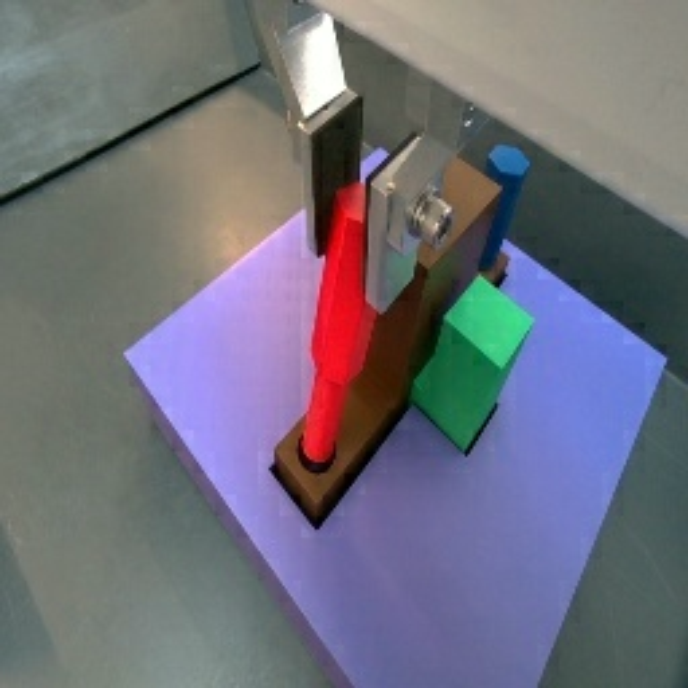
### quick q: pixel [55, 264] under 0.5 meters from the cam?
yes

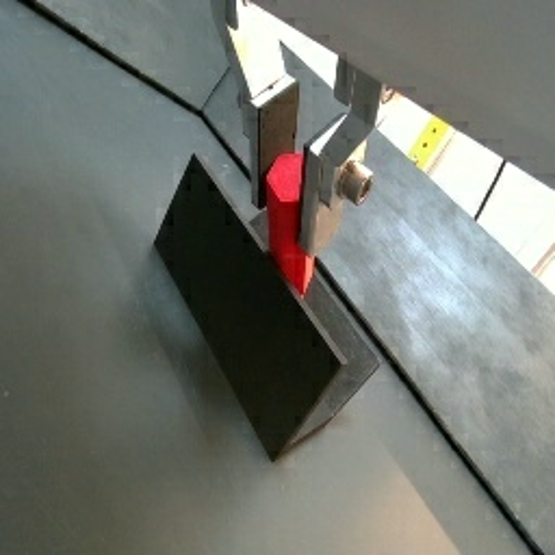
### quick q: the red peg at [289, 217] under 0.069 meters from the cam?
no

